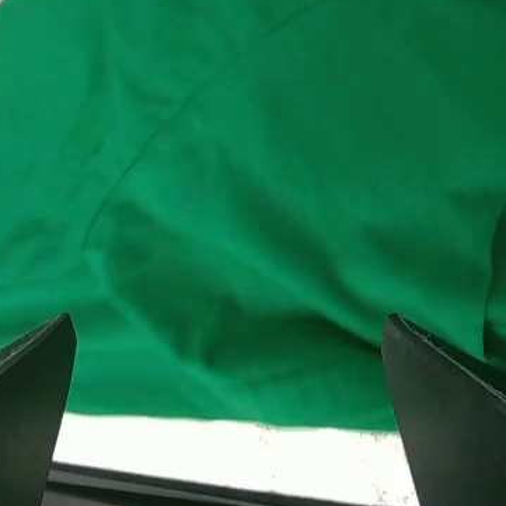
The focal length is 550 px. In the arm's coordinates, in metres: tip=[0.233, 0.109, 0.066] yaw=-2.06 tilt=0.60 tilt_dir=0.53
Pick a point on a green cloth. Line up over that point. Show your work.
Green cloth: pixel (226, 140)
Where the gripper would land: (306, 244)
Gap right in the image: about -0.032 m
Gap up in the image: about 0.032 m
Image right, in the arm's axes = (cos(yaw), sin(yaw)) = (cos(-2.06), sin(-2.06)) = (-0.470, -0.883)
Image up, in the arm's axes = (-sin(yaw), cos(yaw)) = (0.883, -0.470)
Move = gap right * image right + gap up * image up = -0.032 * (-0.470, -0.883) + 0.032 * (0.883, -0.470) = (0.043, 0.013) m
Target = tip + move = (0.233, 0.109) + (0.043, 0.013) = (0.276, 0.122) m
Distance to move = sqrt(0.043^2 + 0.013^2) = 0.045 m
Already lined up (within 0.02 m)? 0.045 >= 0.02, so no
